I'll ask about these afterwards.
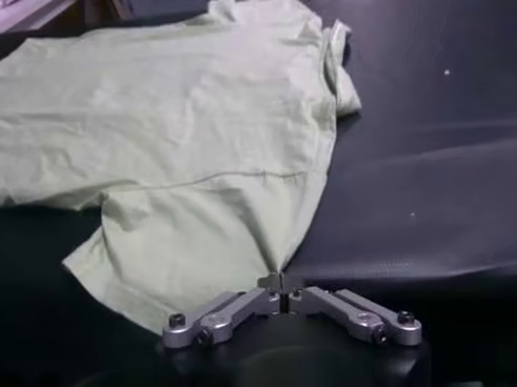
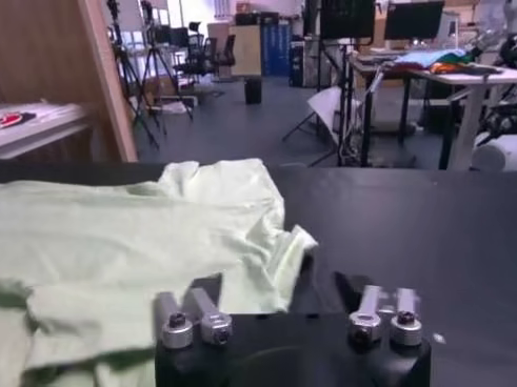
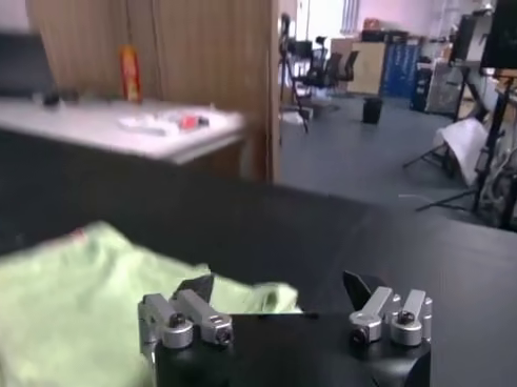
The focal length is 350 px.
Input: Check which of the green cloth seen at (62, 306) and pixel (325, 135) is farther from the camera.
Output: Farther: pixel (325, 135)
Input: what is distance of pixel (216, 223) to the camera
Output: I'd estimate 47.7 cm.
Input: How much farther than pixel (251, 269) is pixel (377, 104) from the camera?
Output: My estimate is 456.9 cm.
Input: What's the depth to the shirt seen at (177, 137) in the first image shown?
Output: Roughly 36.1 cm from the viewpoint.
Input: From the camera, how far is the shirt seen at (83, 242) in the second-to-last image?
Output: Roughly 37.5 cm.
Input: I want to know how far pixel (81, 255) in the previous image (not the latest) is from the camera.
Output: That's 35.3 cm.
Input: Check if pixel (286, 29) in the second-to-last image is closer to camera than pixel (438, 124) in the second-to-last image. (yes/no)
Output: No
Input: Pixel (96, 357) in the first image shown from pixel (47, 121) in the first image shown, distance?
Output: My estimate is 29.9 cm.
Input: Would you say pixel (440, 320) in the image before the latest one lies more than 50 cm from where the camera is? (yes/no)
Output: No
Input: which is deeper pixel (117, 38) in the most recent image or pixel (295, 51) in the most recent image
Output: Pixel (295, 51) in the most recent image is more distant.
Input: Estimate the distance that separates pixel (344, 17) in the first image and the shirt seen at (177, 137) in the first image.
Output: Close to 35.9 cm.
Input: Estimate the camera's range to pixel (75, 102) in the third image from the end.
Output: Somewhere near 44.4 cm.
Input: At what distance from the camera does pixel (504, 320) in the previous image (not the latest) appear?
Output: Somewhere near 25.0 cm.
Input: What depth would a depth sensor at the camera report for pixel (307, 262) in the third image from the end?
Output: Around 24.7 cm.
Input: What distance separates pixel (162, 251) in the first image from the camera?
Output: The depth is 26.2 cm.
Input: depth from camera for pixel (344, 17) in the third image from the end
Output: The camera is 54.3 cm from pixel (344, 17) in the third image from the end.
